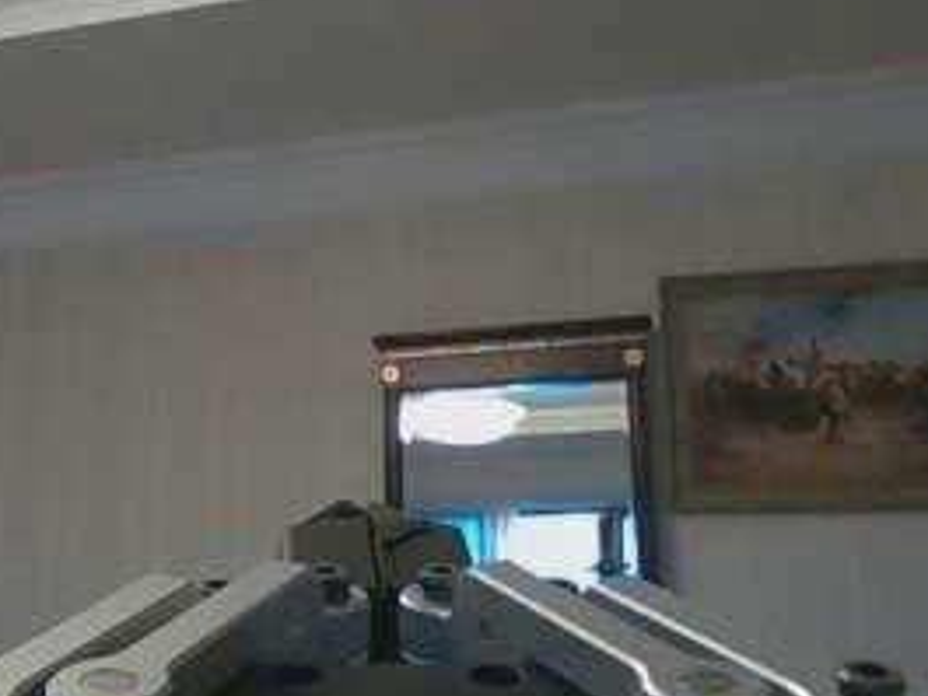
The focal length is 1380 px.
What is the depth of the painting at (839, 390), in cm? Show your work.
Real size: about 59.7 cm
Edge pixels: (833, 270), (846, 508)
Size in pixels = sqrt((846 - 833)^2 + (508 - 270)^2) = 238 px
Depth = focal length * real size / size in pixels = 1380 * 59.7 / 238 = 346.2 cm
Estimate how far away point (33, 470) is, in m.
4.175
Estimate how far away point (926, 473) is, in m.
3.295
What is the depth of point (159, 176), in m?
4.293
